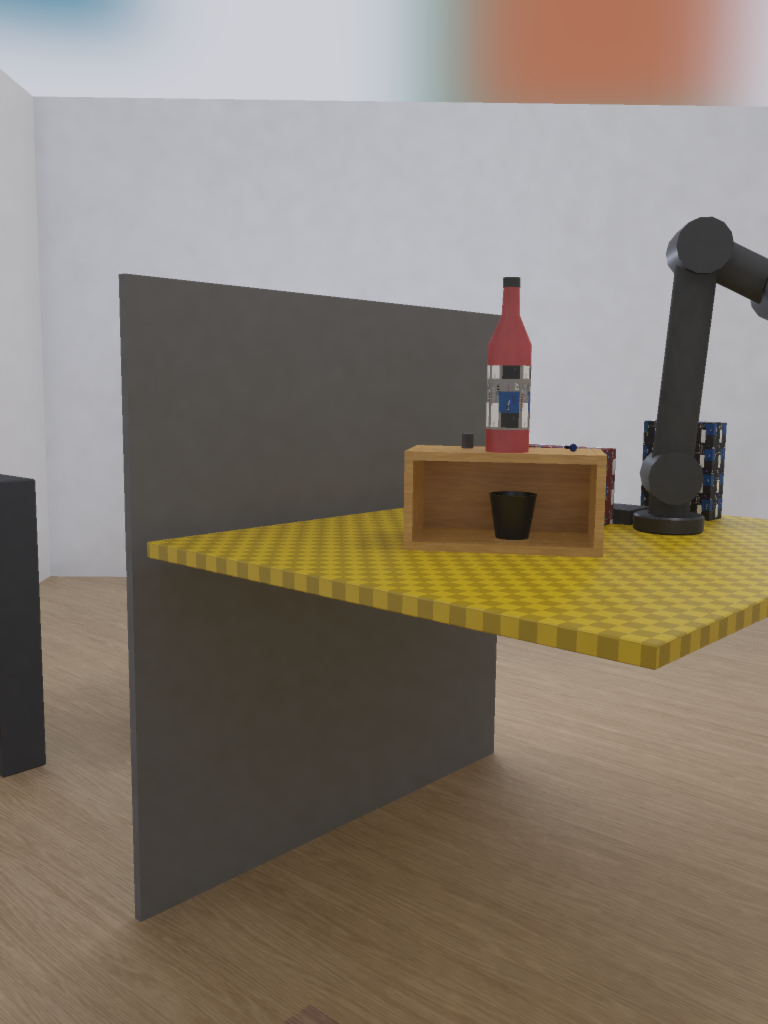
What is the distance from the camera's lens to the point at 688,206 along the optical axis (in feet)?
16.123

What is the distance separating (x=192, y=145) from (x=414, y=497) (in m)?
3.826

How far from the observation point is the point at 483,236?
492.5 cm

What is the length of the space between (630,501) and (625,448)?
0.291m

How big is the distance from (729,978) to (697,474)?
92.6 cm

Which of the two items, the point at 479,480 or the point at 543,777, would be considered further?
the point at 543,777

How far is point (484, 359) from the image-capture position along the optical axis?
2.501m

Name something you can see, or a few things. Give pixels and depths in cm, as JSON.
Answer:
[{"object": "cup", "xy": [512, 514], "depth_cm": 167.8}]

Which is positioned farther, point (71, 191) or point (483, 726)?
point (71, 191)

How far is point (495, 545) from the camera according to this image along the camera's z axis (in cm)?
164.0

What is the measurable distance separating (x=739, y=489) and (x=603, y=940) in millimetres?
3764

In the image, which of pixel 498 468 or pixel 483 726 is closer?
pixel 498 468

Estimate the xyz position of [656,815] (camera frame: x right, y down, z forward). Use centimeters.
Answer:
(67.5, 75.2, 232.8)

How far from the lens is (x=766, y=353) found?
5.018 m

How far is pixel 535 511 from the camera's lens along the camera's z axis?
1800 mm

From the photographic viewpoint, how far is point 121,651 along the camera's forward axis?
370.7 centimetres

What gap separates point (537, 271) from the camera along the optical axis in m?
4.951

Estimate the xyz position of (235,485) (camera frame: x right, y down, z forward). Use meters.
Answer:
(-0.302, -0.054, 1.913)
